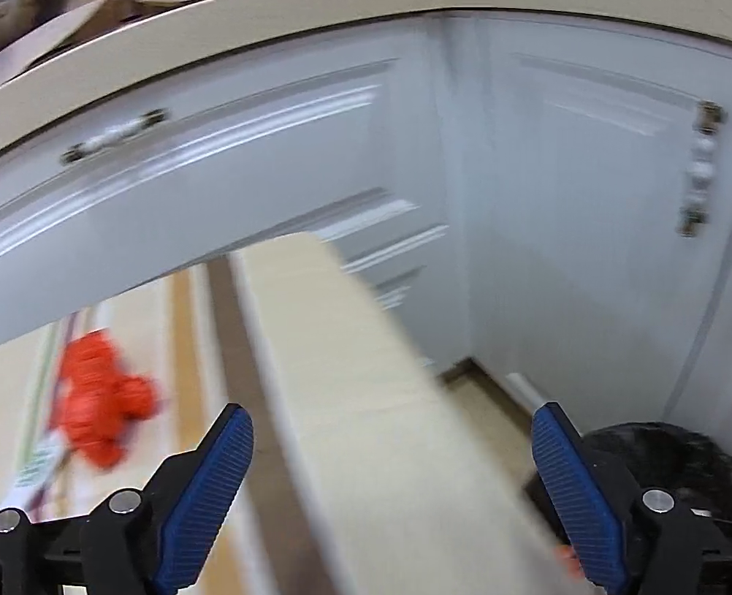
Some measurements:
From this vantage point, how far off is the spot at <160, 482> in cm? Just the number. 8.2
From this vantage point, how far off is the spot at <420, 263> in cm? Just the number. 68.2
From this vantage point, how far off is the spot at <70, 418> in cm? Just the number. 19.3
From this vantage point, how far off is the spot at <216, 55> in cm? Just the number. 39.9
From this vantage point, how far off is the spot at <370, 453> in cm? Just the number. 20.1
